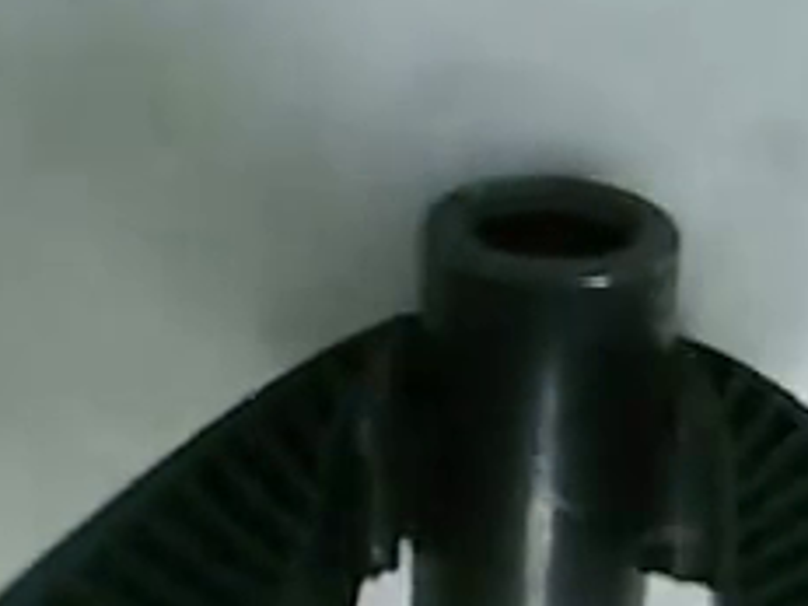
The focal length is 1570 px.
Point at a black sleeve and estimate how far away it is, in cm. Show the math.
Position in the image: (543, 436)
Opposite edges: (376, 443), (725, 443)
Size in pixels = 725 - 376 = 349 px
Real size ≈ 2.7 cm
Depth = focal length · real size / size in pixels = 1570 · 2.7 / 349 = 12.1 cm
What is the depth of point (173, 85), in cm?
12.8
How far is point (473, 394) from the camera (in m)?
0.119
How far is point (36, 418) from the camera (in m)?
0.140
